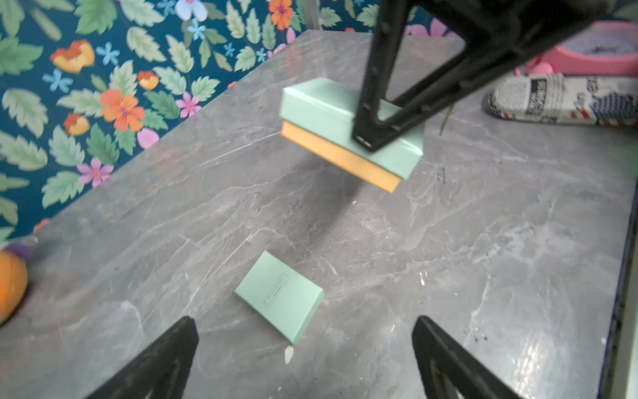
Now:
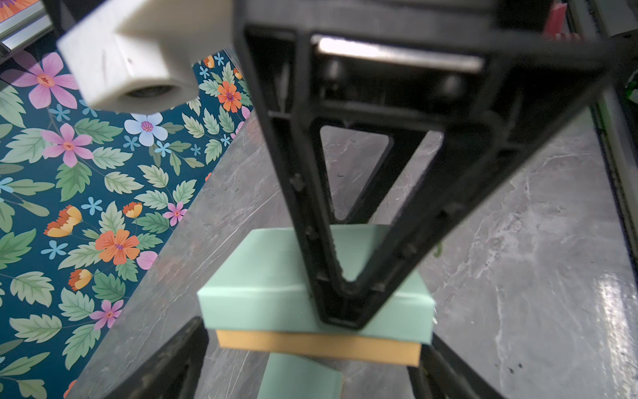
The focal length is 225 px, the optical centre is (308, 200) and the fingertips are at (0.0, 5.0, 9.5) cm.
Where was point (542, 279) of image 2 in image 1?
[533, 282]
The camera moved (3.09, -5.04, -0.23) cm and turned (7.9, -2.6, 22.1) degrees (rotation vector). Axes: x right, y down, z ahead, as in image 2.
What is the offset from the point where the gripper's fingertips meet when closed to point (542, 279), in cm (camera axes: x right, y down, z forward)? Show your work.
Match in image 1: (533, 282)
Lens distortion: small
Corrected for the turn = (533, 282) rotated by (-7.9, 2.6, -22.1) degrees = (585, 220)
Disparity in y = 220 - 279 = -59 px
Pixels from centre = 220 - 200 = 20 px
Depth = (focal length * move down - pixels from centre * move ahead) / disparity = (225 * (-5.04) - 20 * (-0.23)) / (-59) = (-1134 - (-4.6)) / (-59) = -1129.4 / (-59) = 19.1 cm
Right of the camera ~ 19.9 cm
Down from the camera ~ 6.4 cm
Offset = (right, down, depth) - fingertips = (19.9, 6.4, 19.1) - (0.0, 5.0, 9.5) = (19.9, 1.4, 9.6) cm
Between the fingers? no
